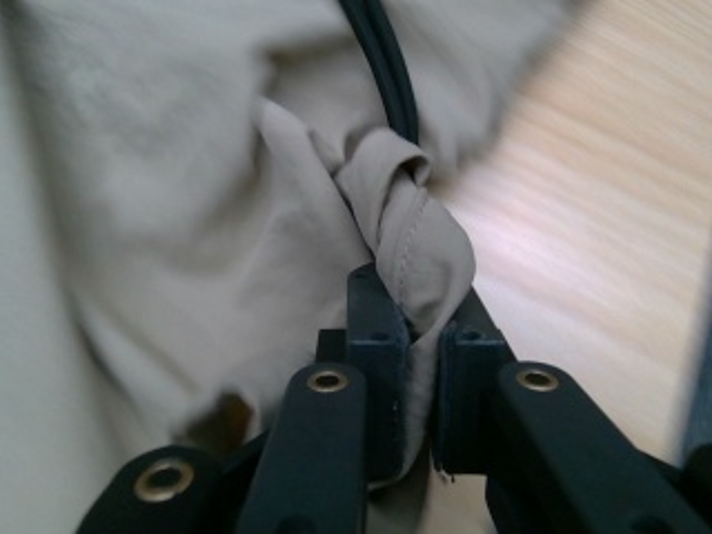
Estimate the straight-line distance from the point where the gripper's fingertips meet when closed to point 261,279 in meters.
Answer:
0.047

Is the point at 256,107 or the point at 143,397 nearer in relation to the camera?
the point at 143,397

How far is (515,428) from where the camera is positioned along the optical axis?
64 mm

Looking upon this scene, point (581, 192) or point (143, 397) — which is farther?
point (581, 192)

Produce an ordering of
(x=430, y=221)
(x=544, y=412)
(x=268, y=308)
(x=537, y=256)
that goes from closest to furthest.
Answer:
(x=544, y=412) → (x=430, y=221) → (x=268, y=308) → (x=537, y=256)

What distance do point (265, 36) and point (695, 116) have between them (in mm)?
169

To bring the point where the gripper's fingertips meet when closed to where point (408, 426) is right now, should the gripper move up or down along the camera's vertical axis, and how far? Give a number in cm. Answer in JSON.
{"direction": "down", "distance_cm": 2.1}

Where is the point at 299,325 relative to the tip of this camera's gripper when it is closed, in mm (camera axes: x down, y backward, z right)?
(10, -22, -26)

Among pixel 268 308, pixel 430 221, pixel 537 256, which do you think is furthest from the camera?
pixel 537 256

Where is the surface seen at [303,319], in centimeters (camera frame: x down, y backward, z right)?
(1.5, -13.6, -1.5)

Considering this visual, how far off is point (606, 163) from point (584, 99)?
29 mm

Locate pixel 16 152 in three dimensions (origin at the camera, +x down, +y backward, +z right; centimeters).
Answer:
(-3.4, -14.6, -10.2)

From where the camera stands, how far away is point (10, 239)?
0.437 ft

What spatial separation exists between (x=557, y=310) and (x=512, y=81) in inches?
3.57

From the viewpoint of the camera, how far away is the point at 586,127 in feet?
0.600

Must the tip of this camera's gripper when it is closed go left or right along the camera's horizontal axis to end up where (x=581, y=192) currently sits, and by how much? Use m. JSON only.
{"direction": "right", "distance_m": 0.071}

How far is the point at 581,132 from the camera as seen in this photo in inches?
7.17

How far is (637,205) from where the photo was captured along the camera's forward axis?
0.571 ft

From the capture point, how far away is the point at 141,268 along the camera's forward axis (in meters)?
0.137

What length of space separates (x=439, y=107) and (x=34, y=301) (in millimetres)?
140

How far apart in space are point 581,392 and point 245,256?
10.3cm

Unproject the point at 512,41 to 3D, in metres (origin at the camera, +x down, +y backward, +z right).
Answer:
(-0.090, -0.192, 0.063)

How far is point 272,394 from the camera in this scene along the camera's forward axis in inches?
4.63

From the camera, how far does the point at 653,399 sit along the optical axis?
15.1 centimetres

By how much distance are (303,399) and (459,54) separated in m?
0.160

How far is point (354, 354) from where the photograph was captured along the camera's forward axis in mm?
78

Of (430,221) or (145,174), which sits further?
(145,174)
